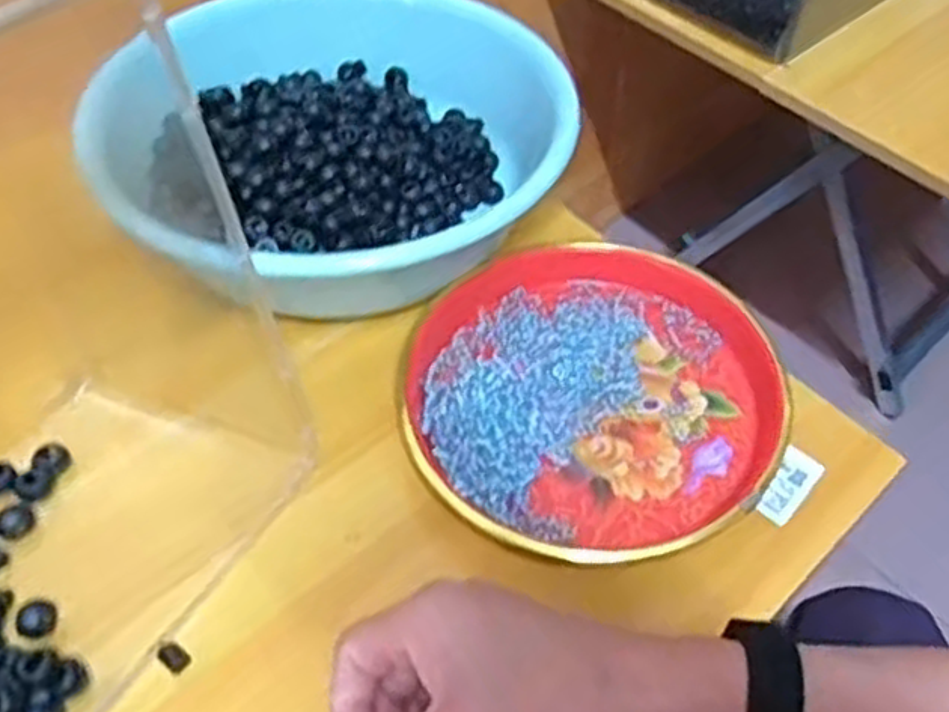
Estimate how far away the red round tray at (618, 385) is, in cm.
59.0
